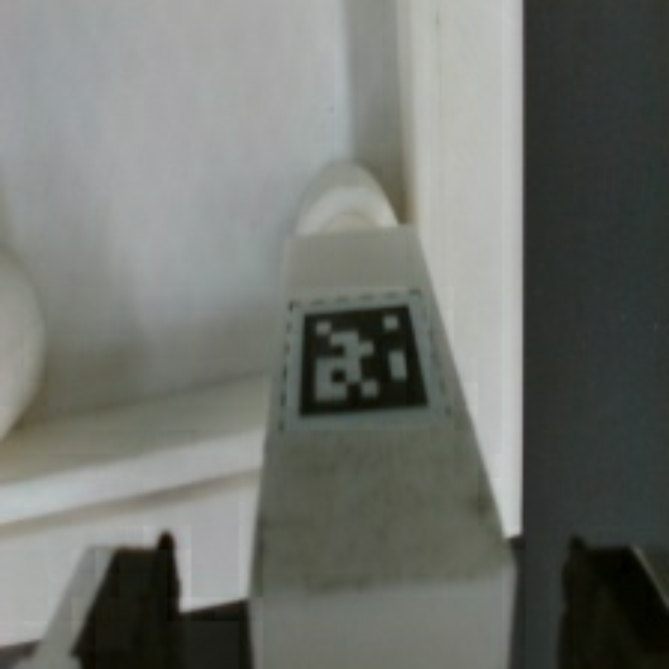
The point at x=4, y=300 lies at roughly 6 in from the camera.
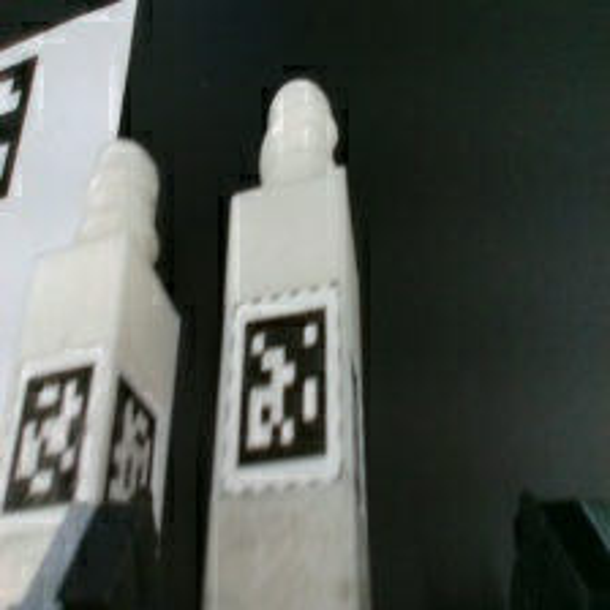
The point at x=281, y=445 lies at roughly 4 in from the camera.
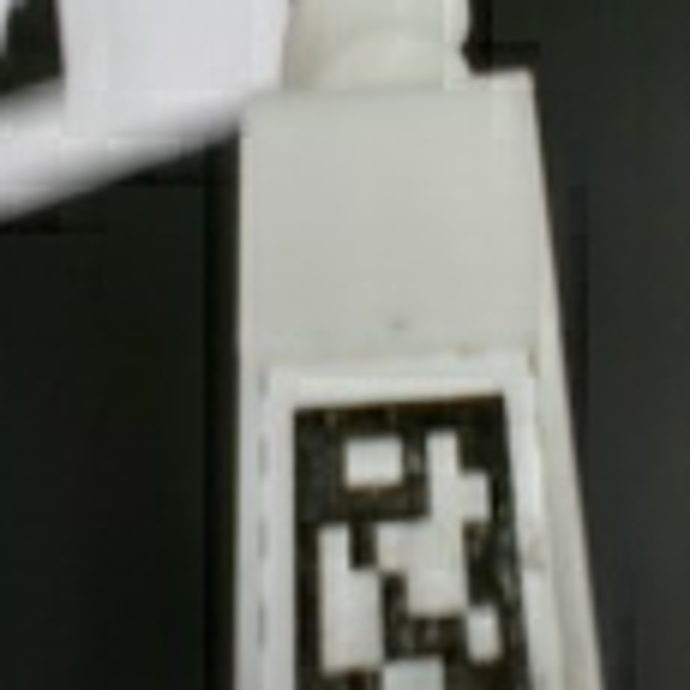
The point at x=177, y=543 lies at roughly 8 in from the camera.
